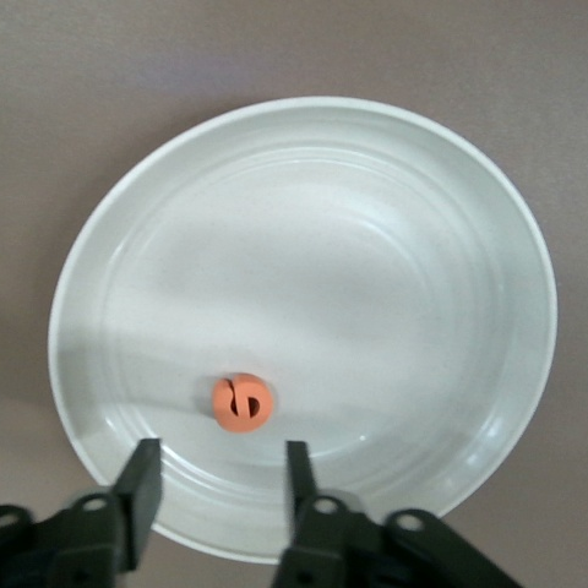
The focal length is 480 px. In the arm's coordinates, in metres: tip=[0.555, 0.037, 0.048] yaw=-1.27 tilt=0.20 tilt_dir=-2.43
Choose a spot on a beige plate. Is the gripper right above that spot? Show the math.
Beige plate: at (500, 232)
Going straight down, the gripper lands at: (222, 407)
Gap right in the picture ≈ 0.108 m
Gap up in the picture ≈ 0.074 m
Picture right, in the arm's axes = (cos(yaw), sin(yaw)) = (cos(-1.27), sin(-1.27)) = (0.296, -0.955)
Picture up, in the arm's axes = (-sin(yaw), cos(yaw)) = (0.955, 0.296)
Move = gap right × picture right + gap up × picture up = 0.108 × (0.296, -0.955) + 0.074 × (0.955, 0.296) = (0.103, -0.081) m
Target = tip + move = (0.555, 0.037) + (0.103, -0.081) = (0.658, -0.044) m
Length of the move = √(0.103² + (-0.081)²) = 0.131 m
Lined up (within 0.02 m)? 0.131 ≥ 0.02, so no
